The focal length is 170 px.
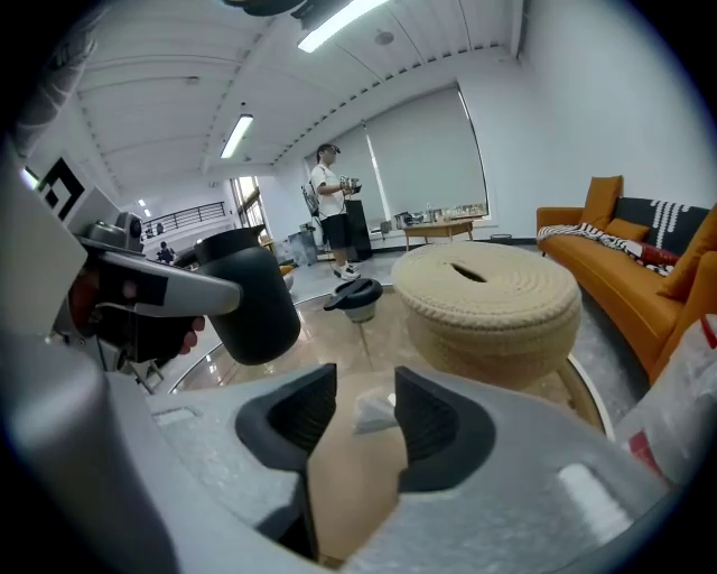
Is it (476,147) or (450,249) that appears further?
(476,147)

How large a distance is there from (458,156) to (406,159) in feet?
2.84

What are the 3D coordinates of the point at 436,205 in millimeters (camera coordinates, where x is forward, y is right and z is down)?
(2544, 1197, -1279)

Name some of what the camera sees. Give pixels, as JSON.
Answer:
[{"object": "tea bag", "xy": [373, 417]}]

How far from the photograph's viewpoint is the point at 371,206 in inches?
125.03

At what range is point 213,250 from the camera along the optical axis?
0.18 meters

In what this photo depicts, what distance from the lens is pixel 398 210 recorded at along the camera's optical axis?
294.0 centimetres

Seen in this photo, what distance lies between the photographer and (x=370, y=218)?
3295mm

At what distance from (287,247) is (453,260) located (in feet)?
15.89

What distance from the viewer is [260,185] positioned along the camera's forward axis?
14.670 ft

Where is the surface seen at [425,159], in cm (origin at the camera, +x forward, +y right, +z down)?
(230.4, 98.8, -199.3)

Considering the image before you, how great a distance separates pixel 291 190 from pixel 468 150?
13.015 ft

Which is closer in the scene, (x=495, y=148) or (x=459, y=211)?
(x=495, y=148)

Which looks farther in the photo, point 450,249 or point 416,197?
point 416,197

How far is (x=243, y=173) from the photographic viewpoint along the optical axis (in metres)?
3.19

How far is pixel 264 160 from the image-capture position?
3.39 meters

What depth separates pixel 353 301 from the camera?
10.11 inches

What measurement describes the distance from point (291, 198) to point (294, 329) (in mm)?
4709
